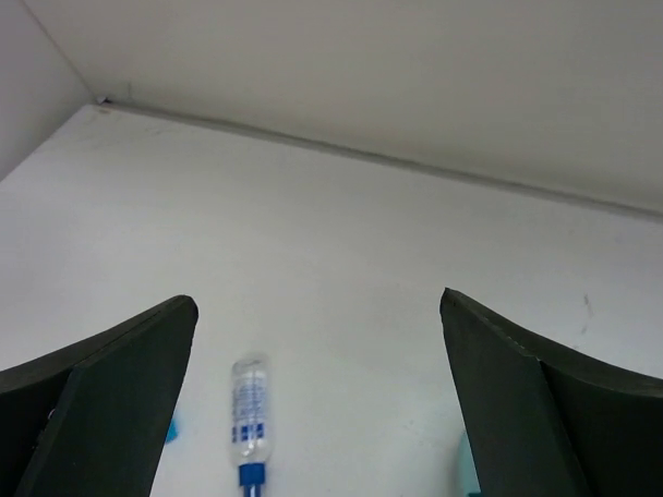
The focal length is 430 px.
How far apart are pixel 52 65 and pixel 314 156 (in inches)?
20.48

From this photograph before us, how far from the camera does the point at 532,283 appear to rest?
17.17 inches

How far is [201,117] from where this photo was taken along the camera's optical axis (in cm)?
70.4

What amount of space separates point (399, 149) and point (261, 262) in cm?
23.9

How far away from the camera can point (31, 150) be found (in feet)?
2.444

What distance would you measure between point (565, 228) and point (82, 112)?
78.7 cm

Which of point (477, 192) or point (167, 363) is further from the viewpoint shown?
point (477, 192)

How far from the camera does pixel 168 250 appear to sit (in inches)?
21.24

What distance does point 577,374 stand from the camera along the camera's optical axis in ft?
0.249

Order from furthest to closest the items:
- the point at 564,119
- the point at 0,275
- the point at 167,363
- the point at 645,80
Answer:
1. the point at 0,275
2. the point at 564,119
3. the point at 645,80
4. the point at 167,363

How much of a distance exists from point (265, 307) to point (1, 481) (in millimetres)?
407

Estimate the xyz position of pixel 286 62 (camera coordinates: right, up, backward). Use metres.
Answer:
(-0.057, 0.233, -0.538)

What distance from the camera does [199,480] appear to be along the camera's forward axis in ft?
1.244

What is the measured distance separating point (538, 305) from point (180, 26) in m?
0.556

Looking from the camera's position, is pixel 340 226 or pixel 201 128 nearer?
pixel 340 226

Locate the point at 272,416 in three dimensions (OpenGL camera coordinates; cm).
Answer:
(-5.5, -15.7, -40.1)

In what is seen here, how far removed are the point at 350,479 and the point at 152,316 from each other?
0.307 meters

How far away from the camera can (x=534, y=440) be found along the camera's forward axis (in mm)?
82

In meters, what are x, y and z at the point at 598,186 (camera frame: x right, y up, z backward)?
(0.304, 0.070, -0.486)

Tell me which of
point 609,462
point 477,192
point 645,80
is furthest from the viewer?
point 477,192

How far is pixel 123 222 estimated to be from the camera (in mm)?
581

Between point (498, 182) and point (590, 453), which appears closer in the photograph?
point (590, 453)

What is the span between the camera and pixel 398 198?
0.529m
